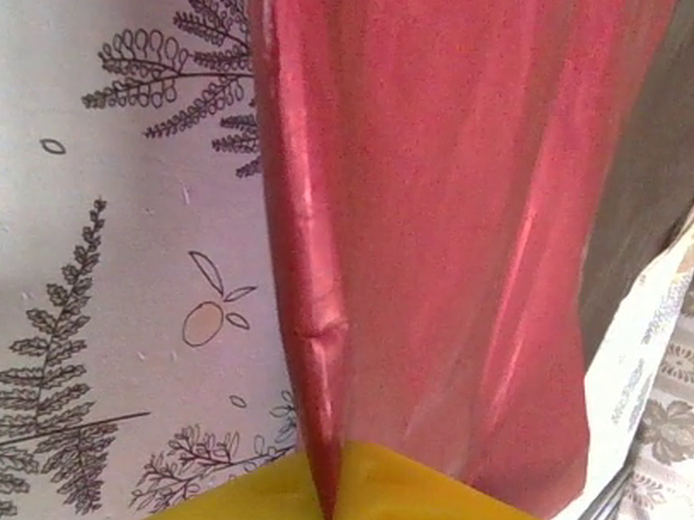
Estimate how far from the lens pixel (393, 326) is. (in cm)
14 centimeters from the camera.

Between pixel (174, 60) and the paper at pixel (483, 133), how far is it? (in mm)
74 millimeters

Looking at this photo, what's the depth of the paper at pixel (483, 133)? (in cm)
I'd say 14 centimeters.

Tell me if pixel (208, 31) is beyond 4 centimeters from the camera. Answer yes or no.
yes

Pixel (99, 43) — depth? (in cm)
Roughly 8 centimeters from the viewpoint.

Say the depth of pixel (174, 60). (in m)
Roughly 0.09 meters.

